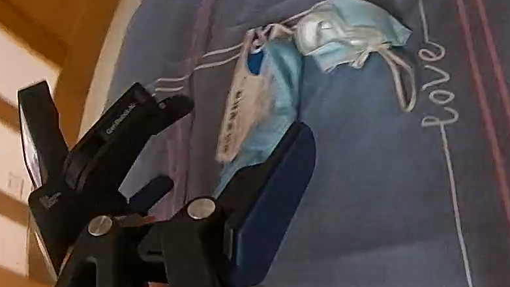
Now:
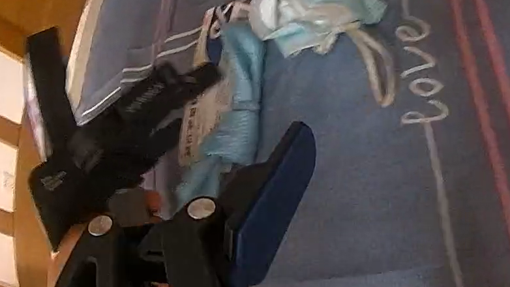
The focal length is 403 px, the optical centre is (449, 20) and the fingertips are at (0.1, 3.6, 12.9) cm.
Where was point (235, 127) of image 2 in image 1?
[277, 128]
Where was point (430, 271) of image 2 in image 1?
[439, 246]
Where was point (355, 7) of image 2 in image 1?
[385, 31]
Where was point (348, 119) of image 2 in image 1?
[376, 121]
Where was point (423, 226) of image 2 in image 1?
[436, 209]
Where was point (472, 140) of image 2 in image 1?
[478, 139]
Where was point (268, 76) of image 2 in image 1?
[305, 86]
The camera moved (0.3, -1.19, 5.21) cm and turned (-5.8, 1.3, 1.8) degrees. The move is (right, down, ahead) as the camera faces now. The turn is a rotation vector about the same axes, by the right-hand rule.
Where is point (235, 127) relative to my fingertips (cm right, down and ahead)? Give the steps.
Same point in image 1: (277, 128)
Lens distortion: too large to triangulate
Depth by eye ≈ 23.1 cm
Right of the camera ≈ -14.1 cm
Down from the camera ≈ 7.0 cm
Offset = (right, down, depth) - fingertips = (-14.1, 7.0, 23.1) - (0.1, 3.6, 12.9) = (-14.2, 3.4, 10.2) cm
Between the fingers? no
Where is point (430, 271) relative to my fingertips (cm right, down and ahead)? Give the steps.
Same point in image 1: (439, 246)
Lens distortion: too large to triangulate
Depth by eye ≈ 16.7 cm
Right of the camera ≈ -1.0 cm
Down from the camera ≈ 12.1 cm
Offset = (right, down, depth) - fingertips = (-1.0, 12.1, 16.7) - (0.1, 3.6, 12.9) = (-1.1, 8.5, 3.8) cm
Between the fingers? no
